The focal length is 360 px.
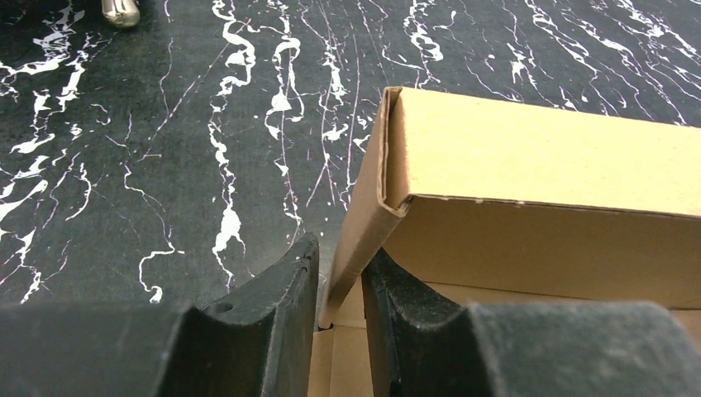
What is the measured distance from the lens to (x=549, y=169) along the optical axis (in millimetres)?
94

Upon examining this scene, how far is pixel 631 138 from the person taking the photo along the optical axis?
0.347 feet

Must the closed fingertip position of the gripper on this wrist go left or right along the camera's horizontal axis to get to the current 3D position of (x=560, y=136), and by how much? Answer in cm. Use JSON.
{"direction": "right", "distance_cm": 6.4}

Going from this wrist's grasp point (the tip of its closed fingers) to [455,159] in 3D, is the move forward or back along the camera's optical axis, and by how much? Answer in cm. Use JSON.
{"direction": "back", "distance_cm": 6.0}

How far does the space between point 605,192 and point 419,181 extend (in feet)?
0.175

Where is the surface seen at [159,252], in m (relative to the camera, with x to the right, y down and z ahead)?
(-0.098, 0.027, 0.190)

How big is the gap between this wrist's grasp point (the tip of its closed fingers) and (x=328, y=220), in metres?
0.065

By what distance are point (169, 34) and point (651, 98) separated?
438 millimetres

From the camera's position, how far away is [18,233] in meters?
0.186

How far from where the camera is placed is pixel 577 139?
0.334 ft

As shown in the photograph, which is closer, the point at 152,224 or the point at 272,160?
the point at 152,224

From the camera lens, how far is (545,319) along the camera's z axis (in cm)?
3.3

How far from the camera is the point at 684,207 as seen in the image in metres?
0.097

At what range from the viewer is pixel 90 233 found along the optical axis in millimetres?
191

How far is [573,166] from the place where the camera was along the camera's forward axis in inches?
3.80

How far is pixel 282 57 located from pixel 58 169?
17.7cm

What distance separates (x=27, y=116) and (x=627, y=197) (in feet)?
1.036

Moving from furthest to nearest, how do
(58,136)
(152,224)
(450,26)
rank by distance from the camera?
(450,26) → (58,136) → (152,224)

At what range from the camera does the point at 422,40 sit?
33.7 cm

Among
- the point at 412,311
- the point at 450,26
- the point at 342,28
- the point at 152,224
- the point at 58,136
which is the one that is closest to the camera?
the point at 412,311

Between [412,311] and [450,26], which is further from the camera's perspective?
[450,26]

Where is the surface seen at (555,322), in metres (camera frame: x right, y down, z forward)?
(0.019, 0.011, 0.033)

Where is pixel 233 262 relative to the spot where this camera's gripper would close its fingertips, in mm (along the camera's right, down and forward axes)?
(-57, 15, 42)

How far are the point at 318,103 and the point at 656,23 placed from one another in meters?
0.441

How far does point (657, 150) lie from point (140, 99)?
28.2 cm

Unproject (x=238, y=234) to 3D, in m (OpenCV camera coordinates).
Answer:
(-0.060, 0.018, 0.201)
